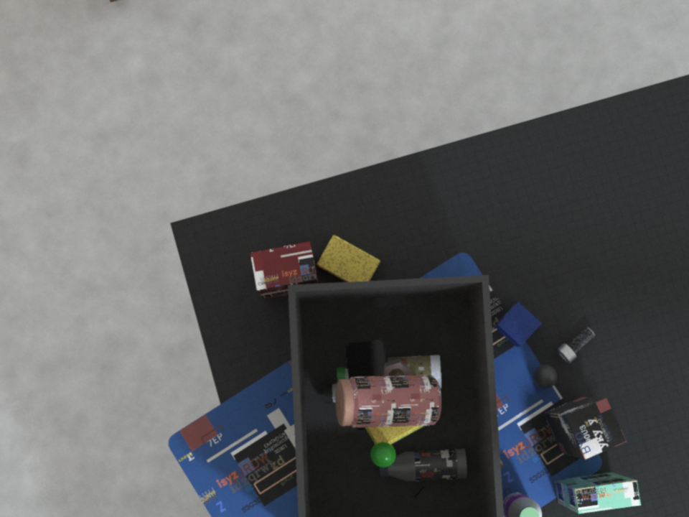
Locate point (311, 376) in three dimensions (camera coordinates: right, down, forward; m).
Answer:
(-0.055, 0.196, 2.018)

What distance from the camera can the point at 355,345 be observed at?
1930 mm

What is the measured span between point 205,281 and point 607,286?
673 millimetres

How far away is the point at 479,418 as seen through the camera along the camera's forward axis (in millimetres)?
1943

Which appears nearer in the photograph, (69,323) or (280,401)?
(280,401)

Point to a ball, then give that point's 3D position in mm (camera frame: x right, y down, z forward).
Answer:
(545, 376), at (327, 192, 1982)

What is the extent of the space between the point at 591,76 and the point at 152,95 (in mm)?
1062

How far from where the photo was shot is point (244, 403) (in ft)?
6.617

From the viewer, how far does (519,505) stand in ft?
6.202

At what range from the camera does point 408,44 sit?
9.687 ft

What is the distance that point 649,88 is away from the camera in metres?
2.075

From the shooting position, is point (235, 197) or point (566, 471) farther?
point (235, 197)

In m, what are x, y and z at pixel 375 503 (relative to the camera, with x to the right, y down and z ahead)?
(0.051, 0.402, 1.996)

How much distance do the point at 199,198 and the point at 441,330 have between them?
1054 millimetres

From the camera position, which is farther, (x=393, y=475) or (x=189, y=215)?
(x=189, y=215)

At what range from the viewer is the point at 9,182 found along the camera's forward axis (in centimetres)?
291.6

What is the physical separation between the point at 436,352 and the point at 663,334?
38.0 centimetres

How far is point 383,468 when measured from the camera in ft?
6.444
